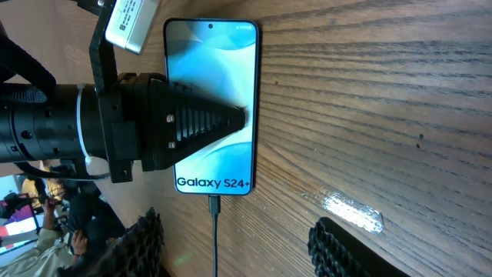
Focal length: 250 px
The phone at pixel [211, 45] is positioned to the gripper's left.
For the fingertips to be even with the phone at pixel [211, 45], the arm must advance 5.7 inches.
